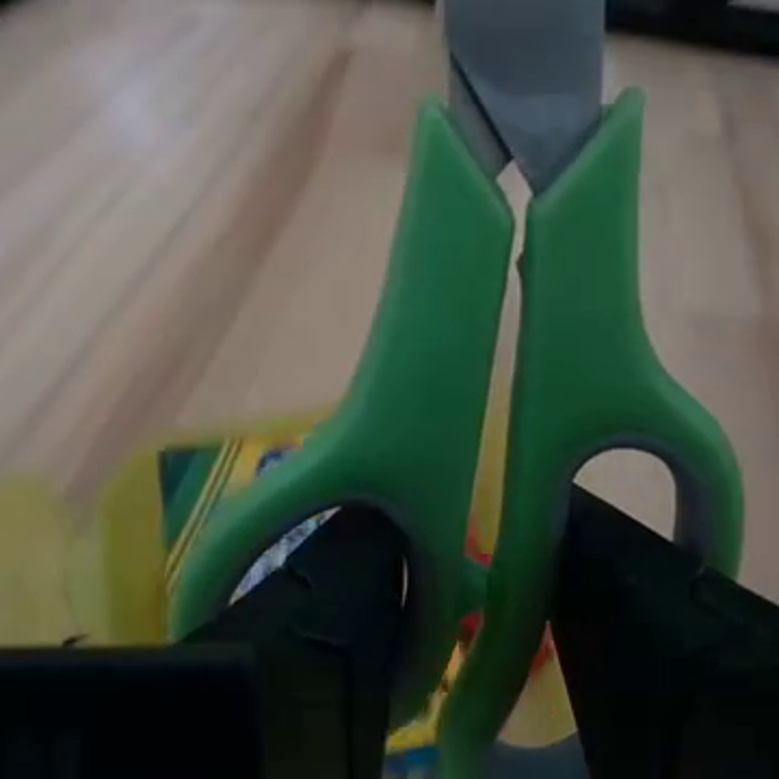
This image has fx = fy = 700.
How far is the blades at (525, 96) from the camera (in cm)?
8.0
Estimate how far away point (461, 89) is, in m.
0.081
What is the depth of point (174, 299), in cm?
30.7
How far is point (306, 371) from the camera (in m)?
0.286
